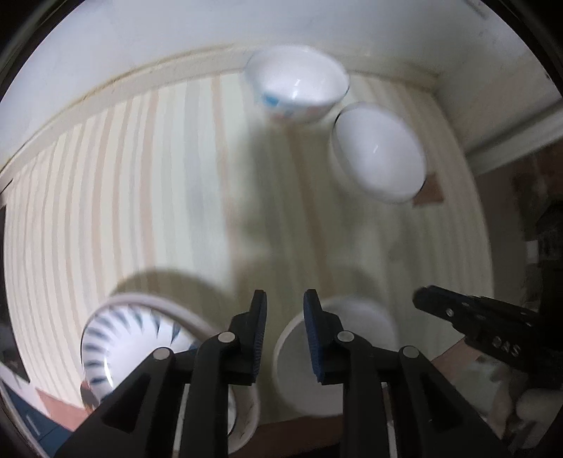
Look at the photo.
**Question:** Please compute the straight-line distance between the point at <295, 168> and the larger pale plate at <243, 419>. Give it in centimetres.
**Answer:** 26.6 cm.

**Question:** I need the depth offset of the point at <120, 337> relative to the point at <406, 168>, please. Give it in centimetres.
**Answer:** -5.4 cm.

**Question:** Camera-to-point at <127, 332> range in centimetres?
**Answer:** 15.8 cm.

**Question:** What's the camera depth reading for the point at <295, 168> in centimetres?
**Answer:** 23.2 cm.

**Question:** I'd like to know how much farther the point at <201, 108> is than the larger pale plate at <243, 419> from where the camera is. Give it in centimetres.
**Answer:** 7.9 cm.

